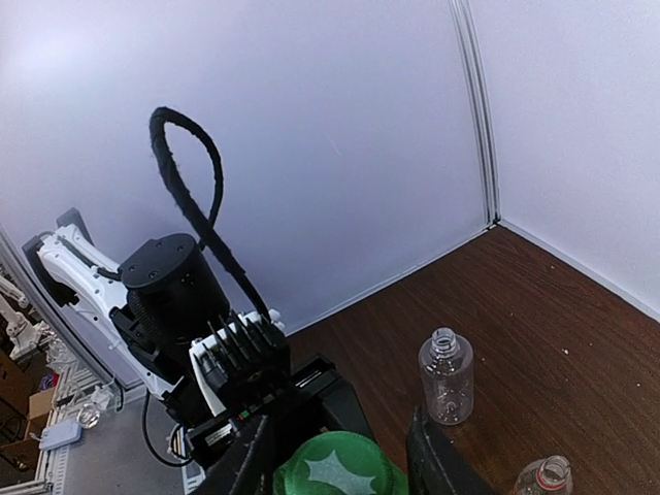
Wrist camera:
**Which way should the gripper move sideways to back away from the bottle at [446, 355], right or left, from the camera's view?**
Left.

**Turn the picture a quarter turn clockwise: would the green cap at [337, 463] be above or below the bottle at [446, 355]?**
Above.

**Which of the bottle at [446, 355] or the green cap at [337, 463] could a straight wire from the camera reach only using the longer length?**
The bottle.

